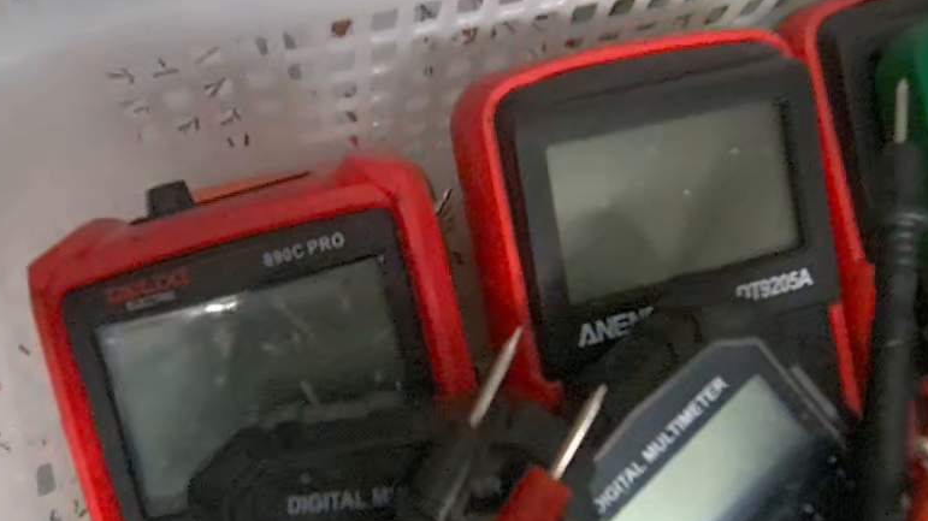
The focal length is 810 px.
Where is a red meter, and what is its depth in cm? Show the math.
Location: (266, 303)
Endpoints: (70, 443), (462, 329)
Apparent size = sqrt((462 - 70)**2 + (443 - 329)**2) = 408 px
Actual size ~ 8.0 cm
Depth = focal length * actual size / apparent size = 810 * 8.0 / 408 = 15.9 cm
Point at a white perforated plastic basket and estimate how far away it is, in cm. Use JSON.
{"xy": [249, 63], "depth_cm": 19.1}
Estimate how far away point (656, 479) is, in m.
0.156
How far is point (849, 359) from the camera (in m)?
0.198
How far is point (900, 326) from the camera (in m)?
0.155
